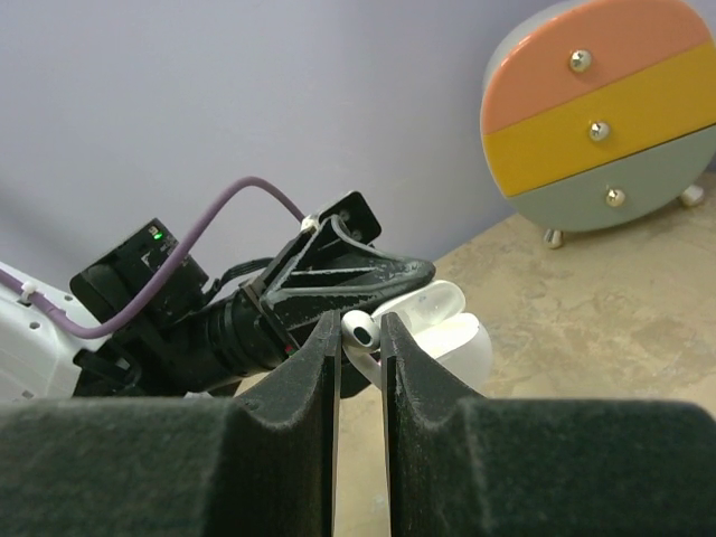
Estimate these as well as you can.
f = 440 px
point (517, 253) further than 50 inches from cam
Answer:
No.
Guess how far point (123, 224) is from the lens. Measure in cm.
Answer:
62.2
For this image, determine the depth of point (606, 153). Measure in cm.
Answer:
46.7
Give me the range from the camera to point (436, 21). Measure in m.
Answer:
0.604
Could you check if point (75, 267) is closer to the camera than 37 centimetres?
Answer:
No.
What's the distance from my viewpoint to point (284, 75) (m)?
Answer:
0.593
